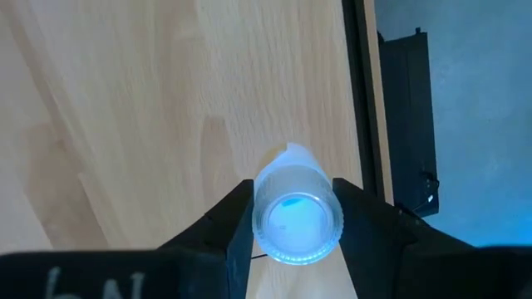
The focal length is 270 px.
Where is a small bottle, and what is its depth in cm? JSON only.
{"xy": [298, 216], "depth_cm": 9.0}
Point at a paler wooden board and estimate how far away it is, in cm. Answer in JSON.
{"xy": [158, 90], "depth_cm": 17.6}
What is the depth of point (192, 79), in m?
0.176
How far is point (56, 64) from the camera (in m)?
0.168
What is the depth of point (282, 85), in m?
0.182
